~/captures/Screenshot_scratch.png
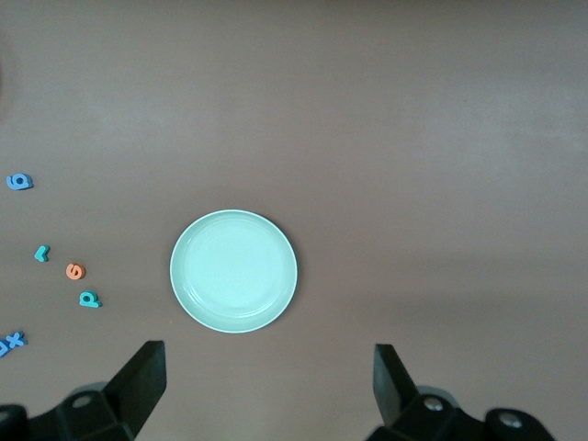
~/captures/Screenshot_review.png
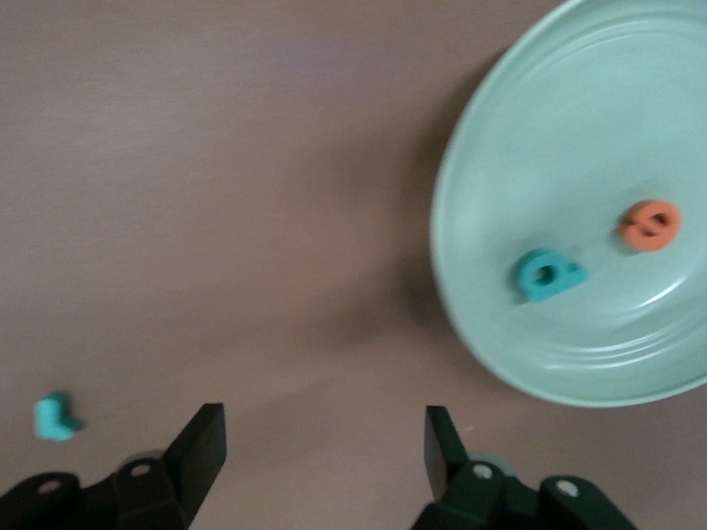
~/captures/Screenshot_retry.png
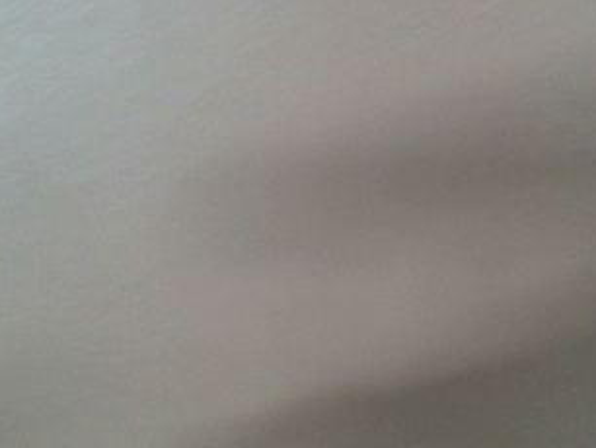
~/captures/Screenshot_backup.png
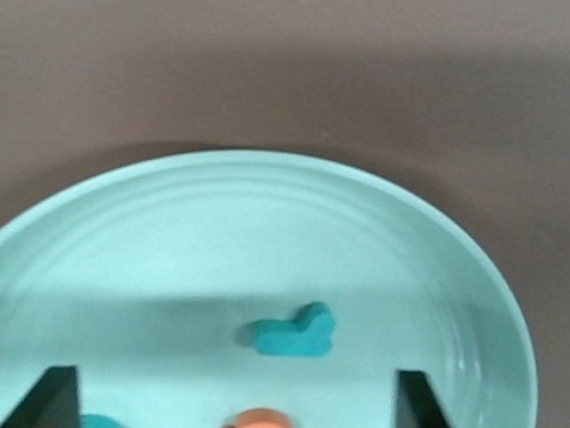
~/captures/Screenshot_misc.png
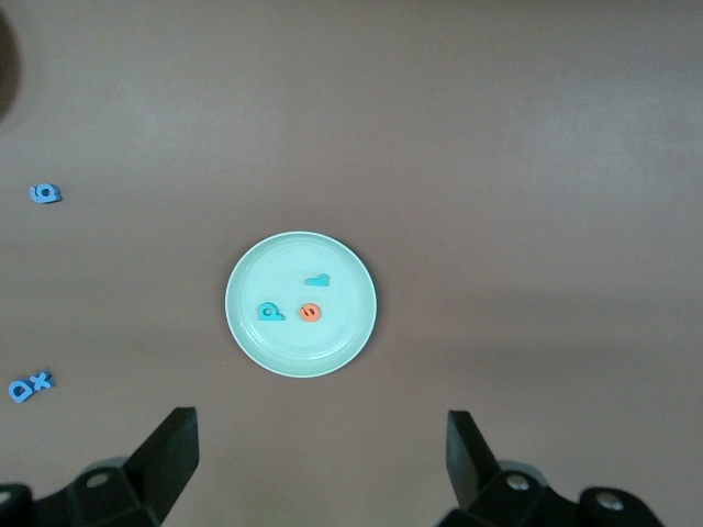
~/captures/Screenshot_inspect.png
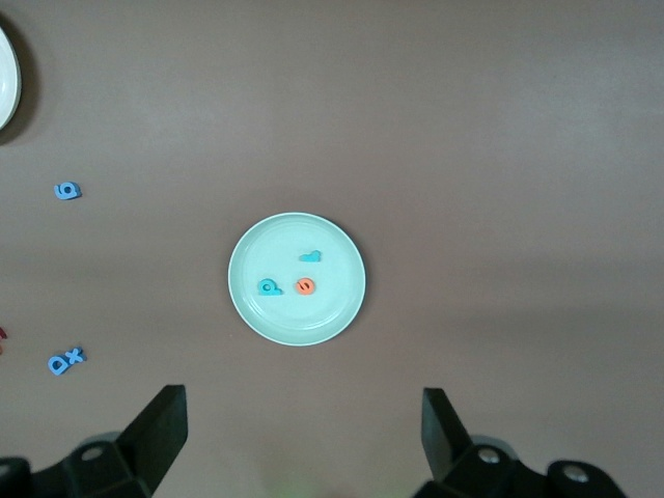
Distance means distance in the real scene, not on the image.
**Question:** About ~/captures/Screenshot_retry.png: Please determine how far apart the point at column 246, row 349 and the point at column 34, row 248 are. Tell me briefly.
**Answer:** Around 6.3 cm.

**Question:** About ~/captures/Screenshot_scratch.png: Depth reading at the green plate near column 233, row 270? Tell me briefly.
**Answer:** Roughly 57.4 cm.

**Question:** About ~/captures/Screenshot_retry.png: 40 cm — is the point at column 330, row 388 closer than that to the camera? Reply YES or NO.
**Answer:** YES

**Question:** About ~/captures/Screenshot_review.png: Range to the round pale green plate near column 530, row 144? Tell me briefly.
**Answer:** Maybe 19.5 cm.

